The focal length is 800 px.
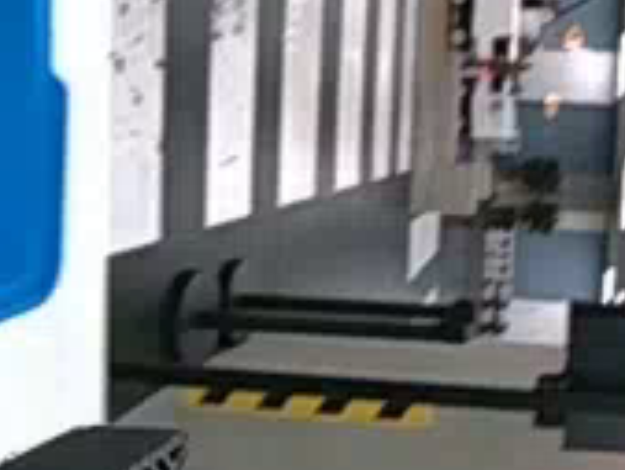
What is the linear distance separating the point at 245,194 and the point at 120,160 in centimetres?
92.2

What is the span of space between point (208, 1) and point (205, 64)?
0.199 m

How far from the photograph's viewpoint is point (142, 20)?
88.43 inches

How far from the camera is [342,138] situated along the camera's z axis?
4397 millimetres

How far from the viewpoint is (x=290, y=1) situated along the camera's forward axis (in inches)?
132.71

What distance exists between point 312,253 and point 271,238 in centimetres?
60.6

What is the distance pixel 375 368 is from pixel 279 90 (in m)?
1.238

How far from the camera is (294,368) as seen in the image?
9.079ft

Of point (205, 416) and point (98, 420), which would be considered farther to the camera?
point (205, 416)

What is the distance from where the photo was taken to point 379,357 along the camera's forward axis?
2.870 metres

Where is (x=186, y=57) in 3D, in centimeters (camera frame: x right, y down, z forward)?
(-36.4, -53.8, 251.7)

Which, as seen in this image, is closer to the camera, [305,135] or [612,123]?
[305,135]

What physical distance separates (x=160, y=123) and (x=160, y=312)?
1.828 ft

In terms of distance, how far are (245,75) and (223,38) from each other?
24.1cm

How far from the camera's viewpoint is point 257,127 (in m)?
3.158

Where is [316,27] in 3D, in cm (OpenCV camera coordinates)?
(2.6, -97.1, 378.1)

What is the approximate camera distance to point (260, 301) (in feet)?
9.137

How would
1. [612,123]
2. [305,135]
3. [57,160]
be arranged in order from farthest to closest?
[612,123]
[305,135]
[57,160]

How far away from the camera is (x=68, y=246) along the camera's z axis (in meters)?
0.615

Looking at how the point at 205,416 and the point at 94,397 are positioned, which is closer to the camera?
the point at 94,397

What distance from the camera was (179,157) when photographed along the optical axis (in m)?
2.544

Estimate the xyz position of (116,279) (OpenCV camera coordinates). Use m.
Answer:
(-0.494, 0.113, 2.254)

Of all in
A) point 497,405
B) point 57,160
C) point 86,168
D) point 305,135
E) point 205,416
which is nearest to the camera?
point 57,160
